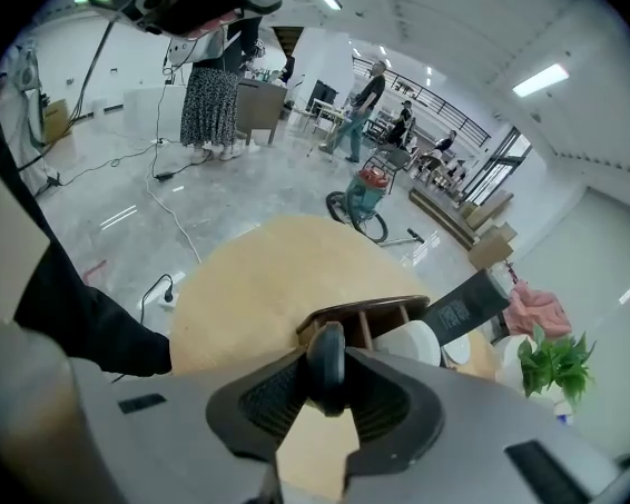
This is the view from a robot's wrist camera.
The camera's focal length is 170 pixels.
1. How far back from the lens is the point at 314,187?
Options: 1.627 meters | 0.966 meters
1.627 meters
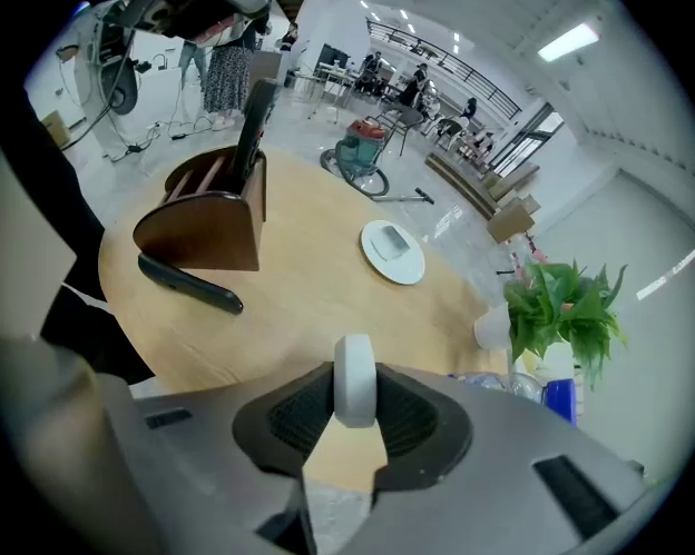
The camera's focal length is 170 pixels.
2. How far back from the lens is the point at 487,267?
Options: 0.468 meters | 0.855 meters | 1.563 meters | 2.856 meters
1.563 meters
